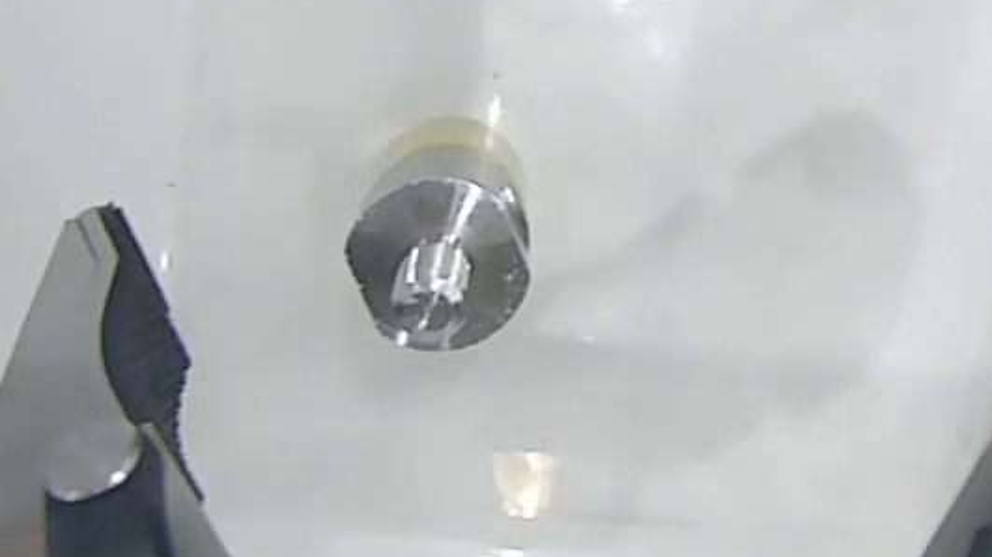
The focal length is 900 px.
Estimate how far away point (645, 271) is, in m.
0.174
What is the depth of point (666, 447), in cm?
18.2
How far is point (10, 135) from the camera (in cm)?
15.3
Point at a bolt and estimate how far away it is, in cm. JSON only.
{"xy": [436, 268], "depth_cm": 11.4}
